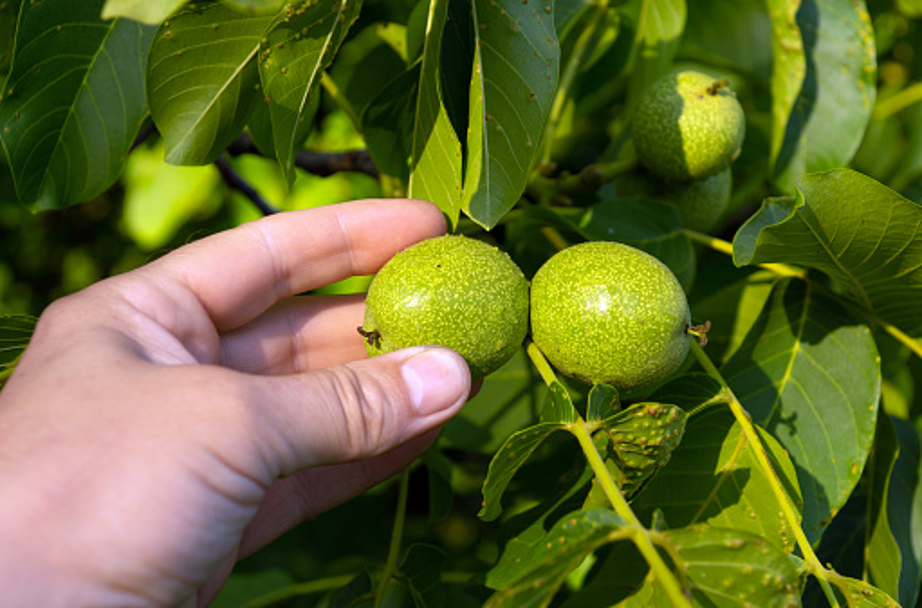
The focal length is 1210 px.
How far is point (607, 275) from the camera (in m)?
0.310
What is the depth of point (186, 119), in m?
0.328
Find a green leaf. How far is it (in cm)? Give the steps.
Location: (811, 392)
Edges: (789, 280), (827, 524)
Span in the image = √((827 − 789)² + (524 − 280)²) = 247 px
Physical span ≈ 7.1 cm
Distance = focal length × physical span ÷ span in the image = 1210 × 7.1 ÷ 247 = 34.8 cm
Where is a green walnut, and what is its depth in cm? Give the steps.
Location: (450, 302)
Edges: (367, 298), (527, 307)
Span in the image = √((527 − 367)² + (307 − 298)²) = 160 px
Physical span ≈ 4.1 cm
Distance = focal length × physical span ÷ span in the image = 1210 × 4.1 ÷ 160 = 31.0 cm
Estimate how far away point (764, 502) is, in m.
0.312
